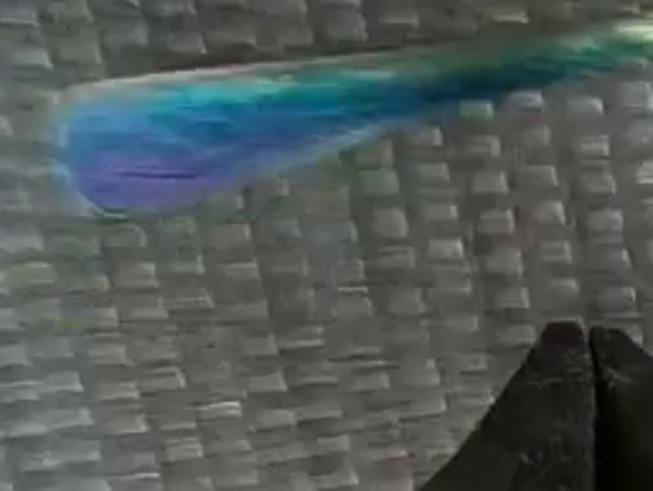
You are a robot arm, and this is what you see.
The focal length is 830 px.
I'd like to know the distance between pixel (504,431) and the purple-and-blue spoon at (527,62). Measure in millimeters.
54 mm
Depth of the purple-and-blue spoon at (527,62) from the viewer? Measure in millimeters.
107 mm
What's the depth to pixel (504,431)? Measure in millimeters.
73 mm
